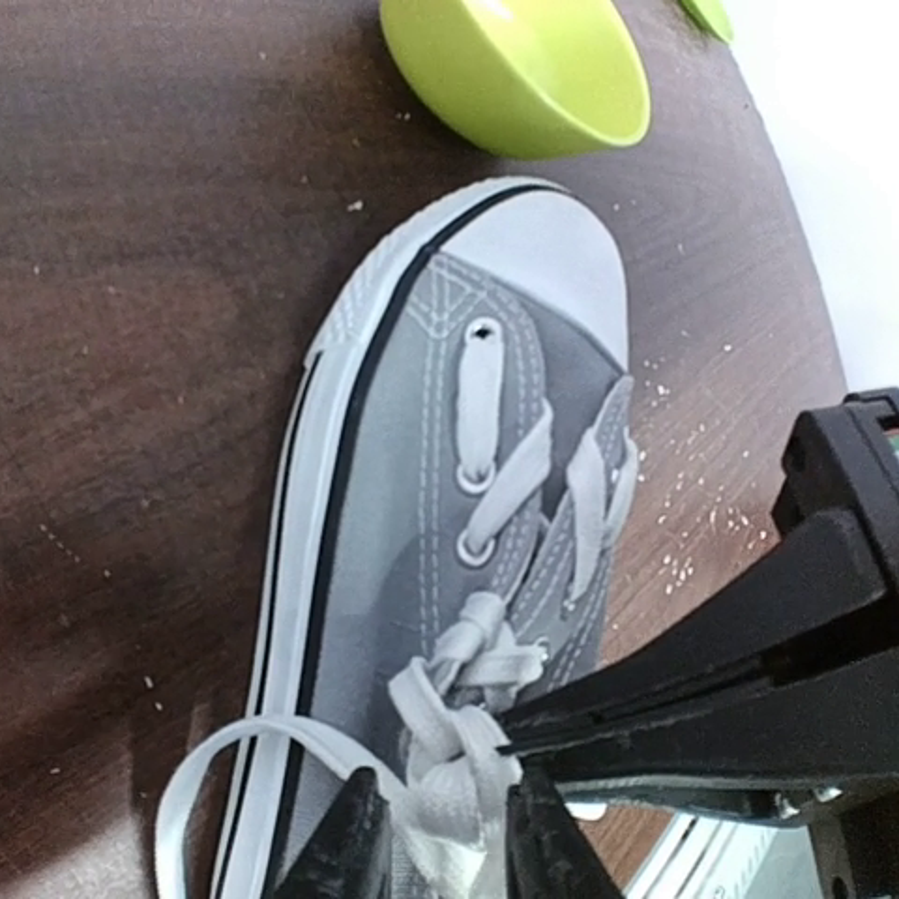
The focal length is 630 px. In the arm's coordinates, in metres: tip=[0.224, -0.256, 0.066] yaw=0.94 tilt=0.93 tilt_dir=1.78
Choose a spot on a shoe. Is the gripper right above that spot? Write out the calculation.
Shoe: at (457, 476)
Going straight down, the gripper lands at: (411, 782)
Gap right in the image: about 0.023 m
Gap up in the image: about 0.060 m
Image right, in the arm's axes = (cos(yaw), sin(yaw)) = (cos(0.94), sin(0.94)) = (0.590, 0.808)
Image up, in the arm's axes = (-sin(yaw), cos(yaw)) = (-0.808, 0.590)
Move = gap right * image right + gap up * image up = 0.023 * (0.590, 0.808) + 0.060 * (-0.808, 0.590) = (-0.035, 0.054) m
New position = tip + move = (0.224, -0.256) + (-0.035, 0.054) = (0.189, -0.202) m
Distance to move = sqrt((-0.035)^2 + 0.054^2) = 0.064 m
Lined up (within 0.02 m)? 0.064 >= 0.02, so no
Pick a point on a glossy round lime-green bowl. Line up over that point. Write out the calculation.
Glossy round lime-green bowl: at (542, 60)
Going straight down, the gripper lands at: (411, 782)
Gap right in the image: about 0.079 m
Gap up in the image: about 0.242 m
Image right, in the arm's axes = (cos(yaw), sin(yaw)) = (cos(0.94), sin(0.94)) = (0.590, 0.808)
Image up, in the arm's axes = (-sin(yaw), cos(yaw)) = (-0.808, 0.590)
Move = gap right * image right + gap up * image up = 0.079 * (0.590, 0.808) + 0.242 * (-0.808, 0.590) = (-0.149, 0.207) m
New position = tip + move = (0.224, -0.256) + (-0.149, 0.207) = (0.075, -0.049) m
Distance to move = sqrt((-0.149)^2 + 0.207^2) = 0.255 m
Lined up to begin with (within 0.02 m)? 0.255 >= 0.02, so no
